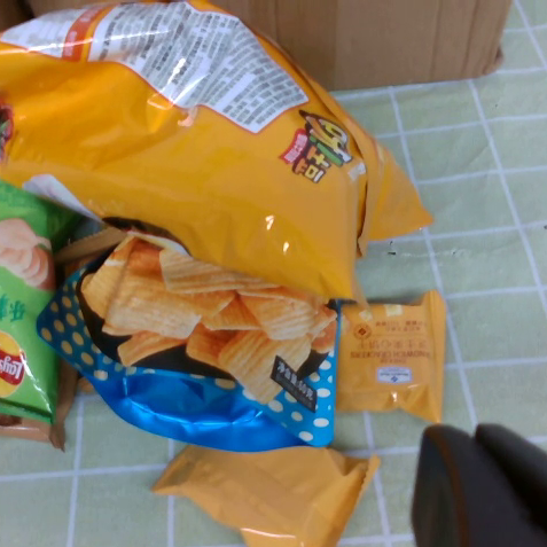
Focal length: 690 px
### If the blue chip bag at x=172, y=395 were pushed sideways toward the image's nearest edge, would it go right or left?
left

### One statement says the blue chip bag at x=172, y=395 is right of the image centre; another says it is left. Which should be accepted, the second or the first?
the second

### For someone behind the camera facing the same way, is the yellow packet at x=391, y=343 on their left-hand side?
no

